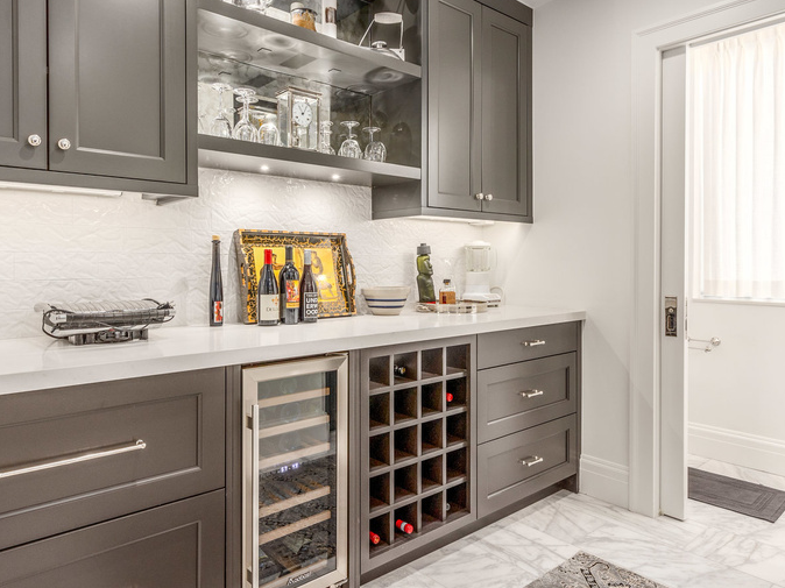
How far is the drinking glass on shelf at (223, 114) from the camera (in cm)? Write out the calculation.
Opposite edges: (222, 82), (221, 137)
Real size ≈ 22.0 cm
Apparent size = √((222 − 221)² + (137 − 82)²) = 55 px
Focal length ≈ 540 px
Distance = focal length × real size / apparent size = 540 × 22.0 / 55 = 216.0 cm
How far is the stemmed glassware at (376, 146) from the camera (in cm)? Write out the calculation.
Opposite edges: (374, 126), (375, 161)
Real size ≈ 17.2 cm
Apparent size = √((375 − 374)² + (161 − 126)²) = 35 px
Distance = focal length × real size / apparent size = 540 × 17.2 / 35 = 265.4 cm
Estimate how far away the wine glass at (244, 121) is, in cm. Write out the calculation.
Opposite edges: (245, 87), (245, 141)
Real size ≈ 22.2 cm
Apparent size = 141 − 87 = 54 px
Distance = focal length × real size / apparent size = 540 × 22.2 / 54 = 222.0 cm
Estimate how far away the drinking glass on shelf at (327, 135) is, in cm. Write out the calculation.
Opposite edges: (323, 120), (327, 154)
Real size ≈ 16.2 cm
Apparent size = √((327 − 323)² + (154 − 120)²) = 34 px
Distance = focal length × real size / apparent size = 540 × 16.2 / 34 = 257.3 cm
